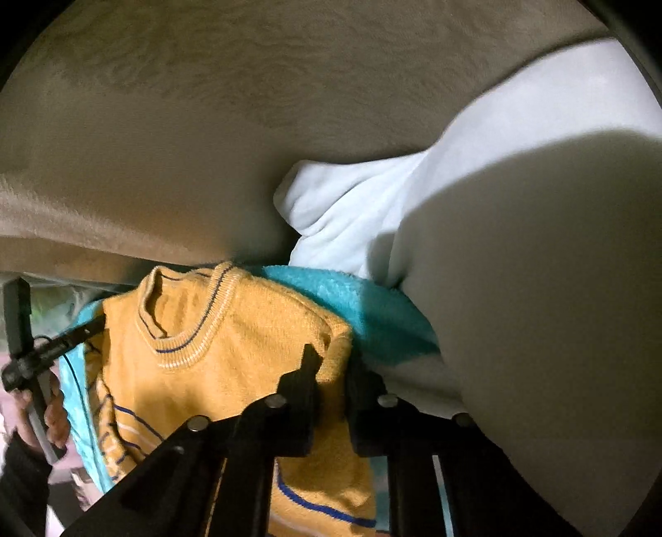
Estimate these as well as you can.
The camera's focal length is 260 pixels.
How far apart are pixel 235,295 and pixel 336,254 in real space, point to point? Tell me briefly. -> Pixel 336,254 lies at a distance from pixel 235,295 of about 6.4 cm.
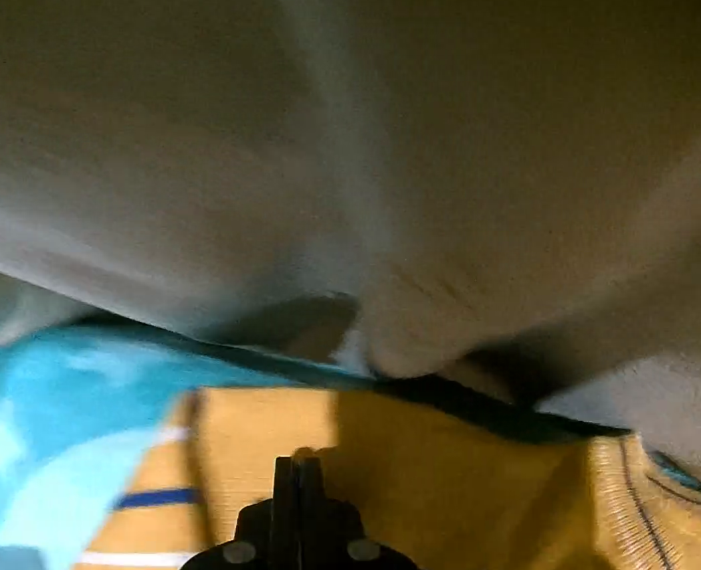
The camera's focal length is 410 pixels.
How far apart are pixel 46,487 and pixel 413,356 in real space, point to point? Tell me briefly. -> Pixel 413,356 lies at a distance from pixel 46,487 of about 18.0 cm.
